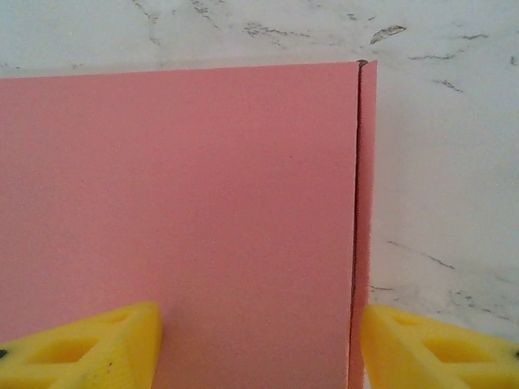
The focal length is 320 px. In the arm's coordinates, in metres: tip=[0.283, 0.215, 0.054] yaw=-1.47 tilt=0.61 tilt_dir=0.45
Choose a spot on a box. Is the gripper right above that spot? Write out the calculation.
Box: pixel (178, 203)
Where the gripper would land: (278, 302)
Gap right in the image ~ -0.038 m
Gap up in the image ~ 0.038 m
Image right, in the arm's axes = (cos(yaw), sin(yaw)) = (cos(-1.47), sin(-1.47)) = (0.101, -0.995)
Image up, in the arm's axes = (-sin(yaw), cos(yaw)) = (0.995, 0.101)
Move = gap right * image right + gap up * image up = -0.038 * (0.101, -0.995) + 0.038 * (0.995, 0.101) = (0.034, 0.042) m
Goal = tip + move = (0.283, 0.215) + (0.034, 0.042) = (0.317, 0.257) m
Length of the move = sqrt(0.034**2 + 0.042**2) = 0.054 m
Lined up (within 0.02 m)? 0.054 >= 0.02, so no
